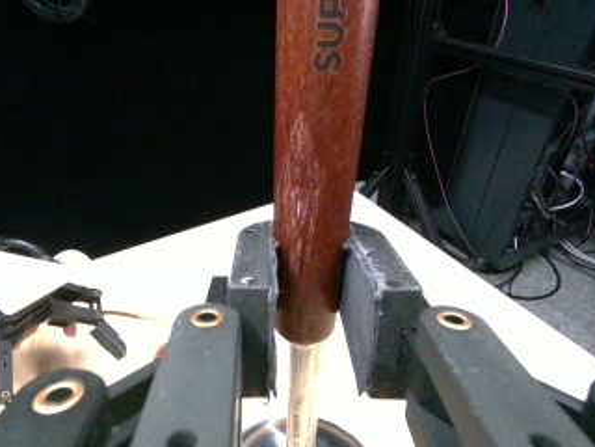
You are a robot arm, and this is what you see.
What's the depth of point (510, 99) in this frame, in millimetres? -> 1224 millimetres
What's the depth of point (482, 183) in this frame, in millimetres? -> 1404 millimetres
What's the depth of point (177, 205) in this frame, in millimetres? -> 1295 millimetres
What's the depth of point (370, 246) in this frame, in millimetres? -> 90 millimetres
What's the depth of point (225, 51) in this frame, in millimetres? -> 1131 millimetres
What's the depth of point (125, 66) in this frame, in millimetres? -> 1010 millimetres
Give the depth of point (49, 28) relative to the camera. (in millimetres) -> 884 millimetres
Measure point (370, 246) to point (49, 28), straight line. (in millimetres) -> 1086 millimetres
